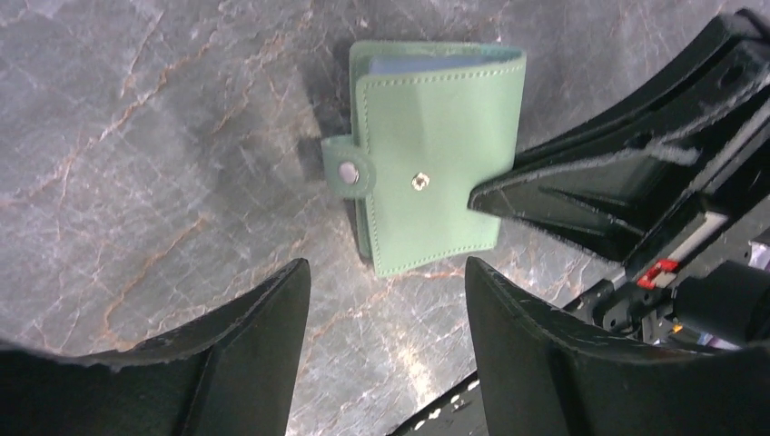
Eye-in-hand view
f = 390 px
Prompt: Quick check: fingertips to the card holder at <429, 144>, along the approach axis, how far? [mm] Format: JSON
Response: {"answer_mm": 52}

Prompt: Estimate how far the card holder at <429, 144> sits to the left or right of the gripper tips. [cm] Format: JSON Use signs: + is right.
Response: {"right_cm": 1.9}

